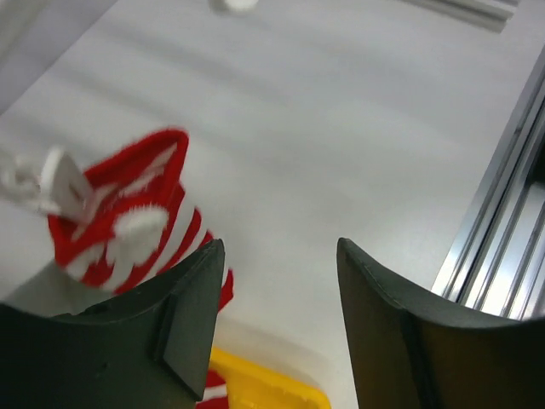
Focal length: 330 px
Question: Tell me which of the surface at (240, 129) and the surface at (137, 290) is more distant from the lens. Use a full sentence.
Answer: In this photo, of the surface at (240, 129) and the surface at (137, 290), the more distant one is the surface at (240, 129).

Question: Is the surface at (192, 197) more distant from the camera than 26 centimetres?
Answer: yes

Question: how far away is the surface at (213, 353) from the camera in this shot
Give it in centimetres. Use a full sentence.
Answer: The picture puts the surface at (213, 353) at a depth of 34.5 centimetres.

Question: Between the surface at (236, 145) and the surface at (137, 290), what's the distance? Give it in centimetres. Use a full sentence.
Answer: distance from the surface at (236, 145) to the surface at (137, 290) is roughly 42.2 centimetres

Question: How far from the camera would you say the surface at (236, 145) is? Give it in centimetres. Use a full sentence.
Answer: The estimated depth of the surface at (236, 145) from the camera is 49.5 centimetres.

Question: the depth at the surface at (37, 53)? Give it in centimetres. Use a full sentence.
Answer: In camera coordinates, the surface at (37, 53) has a depth of 54.3 centimetres.

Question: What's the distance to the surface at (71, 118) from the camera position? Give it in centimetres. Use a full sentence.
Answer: The distance between the lens and the surface at (71, 118) is 52.8 centimetres.

